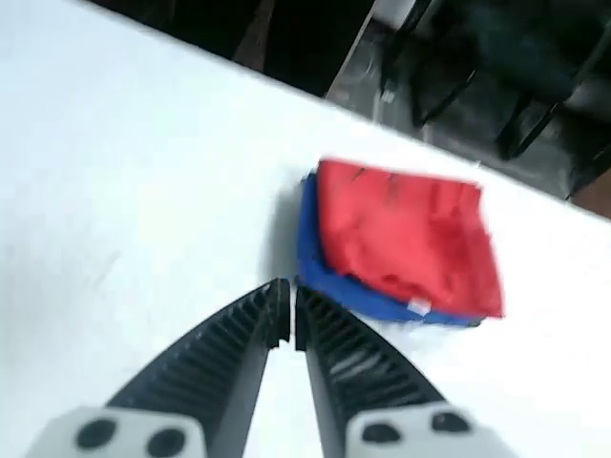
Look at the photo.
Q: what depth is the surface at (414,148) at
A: The surface at (414,148) sits about 54 cm away.
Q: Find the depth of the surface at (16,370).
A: The camera is 28 cm from the surface at (16,370).
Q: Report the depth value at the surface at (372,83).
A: Somewhere near 188 cm.
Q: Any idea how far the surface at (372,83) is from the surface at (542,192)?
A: Around 87 cm.
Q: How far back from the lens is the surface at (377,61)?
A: 199 cm or so.
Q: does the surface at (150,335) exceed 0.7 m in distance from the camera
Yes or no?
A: No.
